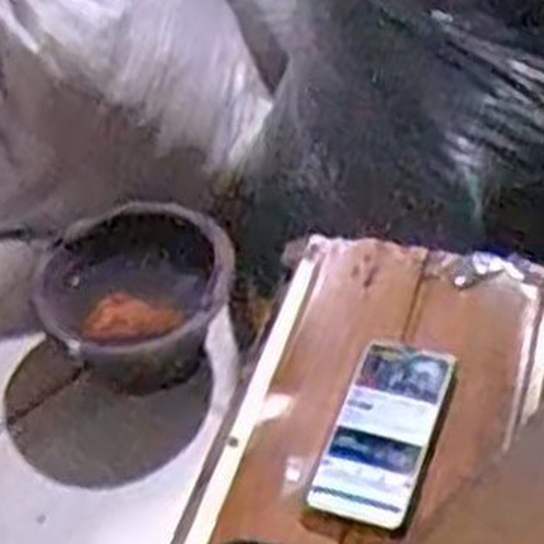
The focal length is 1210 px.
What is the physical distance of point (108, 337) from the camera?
5.416 feet

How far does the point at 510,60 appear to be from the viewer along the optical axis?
1195 mm

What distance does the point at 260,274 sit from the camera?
164.4 cm

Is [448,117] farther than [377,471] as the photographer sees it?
Yes

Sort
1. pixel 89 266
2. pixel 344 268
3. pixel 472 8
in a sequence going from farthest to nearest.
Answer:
pixel 89 266 > pixel 472 8 > pixel 344 268

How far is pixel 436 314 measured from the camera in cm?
97.0

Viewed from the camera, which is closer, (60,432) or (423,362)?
(423,362)

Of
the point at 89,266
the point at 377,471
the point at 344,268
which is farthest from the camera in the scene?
the point at 89,266

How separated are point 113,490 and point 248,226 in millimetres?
393

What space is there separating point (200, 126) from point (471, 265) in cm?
73.9

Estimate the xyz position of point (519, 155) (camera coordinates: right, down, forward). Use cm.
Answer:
(26.0, -12.2, 126.0)

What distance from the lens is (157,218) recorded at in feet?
5.45

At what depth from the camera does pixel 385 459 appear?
88.0 cm

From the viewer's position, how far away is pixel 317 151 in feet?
5.01

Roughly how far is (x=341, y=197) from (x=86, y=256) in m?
0.36

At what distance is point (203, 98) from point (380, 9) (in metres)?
0.40

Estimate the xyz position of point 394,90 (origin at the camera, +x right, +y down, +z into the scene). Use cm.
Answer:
(13.7, -20.3, 134.6)

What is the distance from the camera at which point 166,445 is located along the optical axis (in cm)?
163.1

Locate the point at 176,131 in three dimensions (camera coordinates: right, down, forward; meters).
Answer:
(-0.130, -0.192, 1.652)

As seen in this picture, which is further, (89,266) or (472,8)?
(89,266)

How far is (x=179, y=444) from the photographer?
1.63m

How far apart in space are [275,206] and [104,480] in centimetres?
42.8

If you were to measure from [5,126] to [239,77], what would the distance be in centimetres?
32.8
